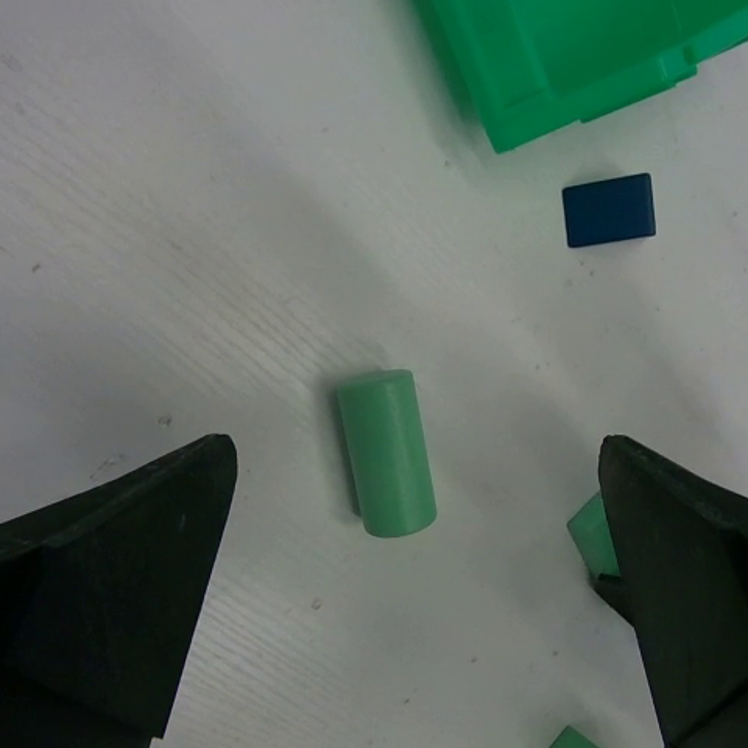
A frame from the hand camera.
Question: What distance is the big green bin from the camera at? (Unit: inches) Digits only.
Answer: 8.7

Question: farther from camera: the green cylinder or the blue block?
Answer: blue block

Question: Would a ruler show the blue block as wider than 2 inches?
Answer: No.

